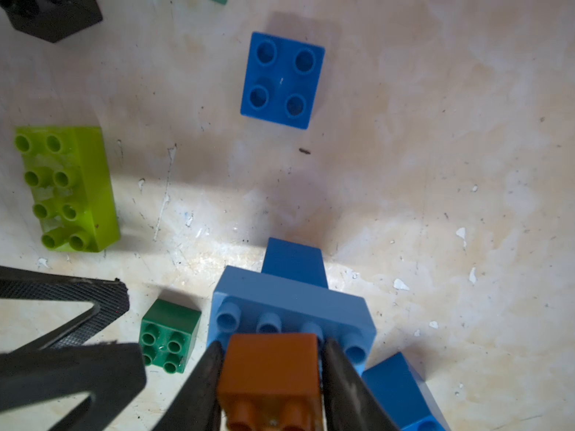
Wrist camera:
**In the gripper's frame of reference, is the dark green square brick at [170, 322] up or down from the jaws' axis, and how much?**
Down 3.8 centimeters.

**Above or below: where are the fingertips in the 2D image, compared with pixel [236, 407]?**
Above.

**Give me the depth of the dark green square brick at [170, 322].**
15.3 centimeters.

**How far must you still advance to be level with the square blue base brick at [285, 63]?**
5.9 centimeters.

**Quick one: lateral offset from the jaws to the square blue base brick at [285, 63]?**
Right 0.5 centimeters.

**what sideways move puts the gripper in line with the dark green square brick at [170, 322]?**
Left 6.4 centimeters.

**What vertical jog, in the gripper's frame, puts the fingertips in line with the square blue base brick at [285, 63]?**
Up 9.4 centimeters.

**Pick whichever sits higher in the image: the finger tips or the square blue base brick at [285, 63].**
The square blue base brick at [285, 63].

